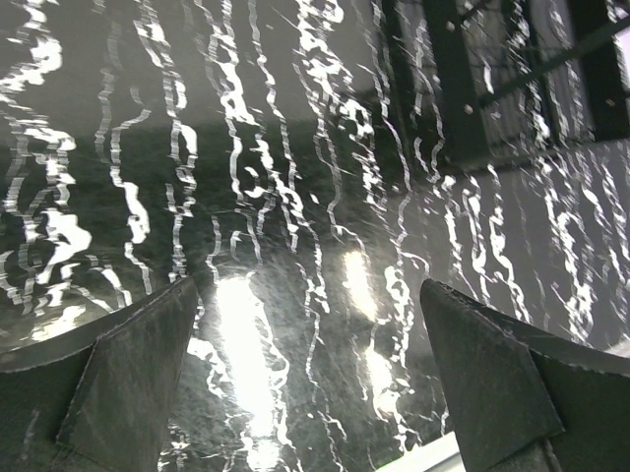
**Question:** Tell me the distance from the camera to pixel x=67, y=375.
**Answer:** 70 millimetres

**Question:** Give me the range from the camera to pixel x=544, y=161.
**Answer:** 551 millimetres

**Question:** Check the photo: how much farther is pixel x=254, y=68 than pixel x=71, y=407?
**Answer:** 312 millimetres

